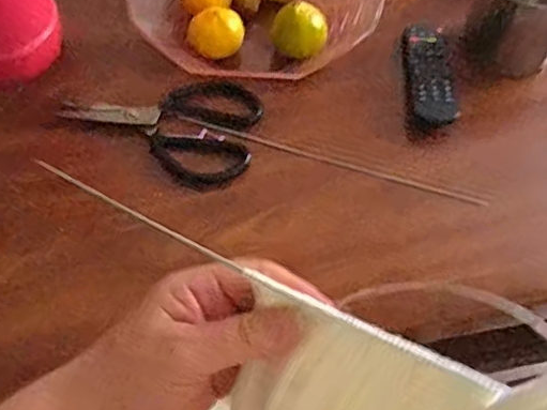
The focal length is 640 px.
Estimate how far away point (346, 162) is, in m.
0.624
